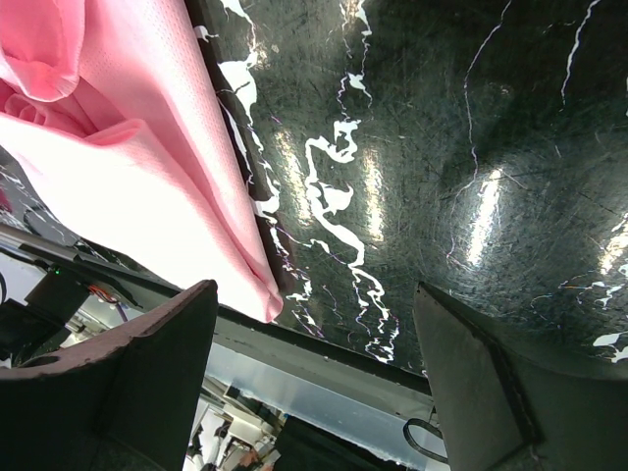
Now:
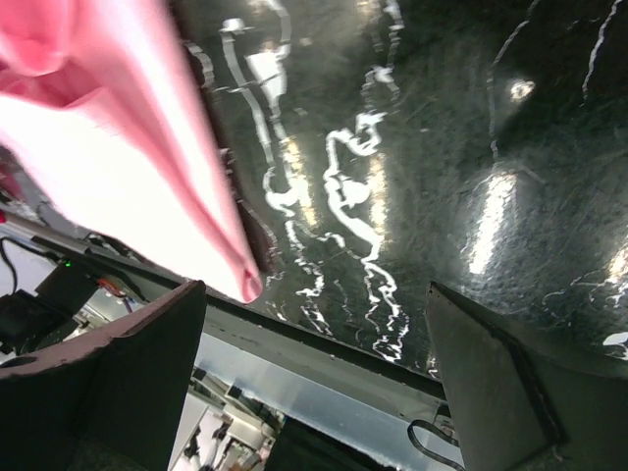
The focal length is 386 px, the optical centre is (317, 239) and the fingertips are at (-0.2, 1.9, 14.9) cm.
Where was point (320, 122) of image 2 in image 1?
[296, 129]
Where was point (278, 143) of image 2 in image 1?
[258, 151]
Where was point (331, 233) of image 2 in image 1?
[315, 239]
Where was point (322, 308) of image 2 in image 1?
[312, 312]
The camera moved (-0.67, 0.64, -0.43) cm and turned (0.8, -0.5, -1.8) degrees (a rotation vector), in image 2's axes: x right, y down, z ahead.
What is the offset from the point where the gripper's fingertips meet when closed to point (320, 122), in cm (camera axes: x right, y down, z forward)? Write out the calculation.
Match in image 1: (296, 129)
Lens distortion: small
Without the rotation = (296, 129) rotated by (-0.8, 0.5, 1.8) degrees = (303, 134)
Parallax in x = 303 - 320 = -17 px
Pixels from centre = 303 - 317 = -14 px
Depth = (focal length * move right - pixels from centre * move ahead) / parallax = (386 * (-0.67) - (-14) * (-0.43)) / (-17) = (-258.62 - 6.02) / (-17) = -264.64 / (-17) = 15.6 cm
Right of the camera = (x - centre x) * depth / focal length = (320 - 317) * 15.6 / 386 = 0.1 cm
Down from the camera = (y - centre y) * depth / focal length = (122 - 239) * 15.6 / 386 = -4.7 cm
From the fingertips = (right, down, depth) - fingertips = (0.1, -4.7, 15.6) - (-0.2, 1.9, 14.9) = (0.3, -6.6, 0.7) cm
Is that point where the fingertips would close? no
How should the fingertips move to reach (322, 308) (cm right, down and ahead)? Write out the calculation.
Match in image 1: (312, 312)
Lens distortion: small
Without the rotation = (312, 312) rotated by (-0.8, 0.5, 1.8) degrees = (313, 317)
Parallax in x = 313 - 322 = -9 px, too small to triangulate
Depth: about 30.0 cm
Right of the camera = (x - centre x) * depth / focal length = (322 - 317) * 30.0 / 386 = 0.4 cm
Down from the camera = (y - centre y) * depth / focal length = (308 - 239) * 30.0 / 386 = 5.4 cm
From the fingertips = (right, down, depth) - fingertips = (0.4, 5.4, 30.0) - (-0.2, 1.9, 14.9) = (0.6, 3.5, 15.1) cm
Is that point where the fingertips would close? no
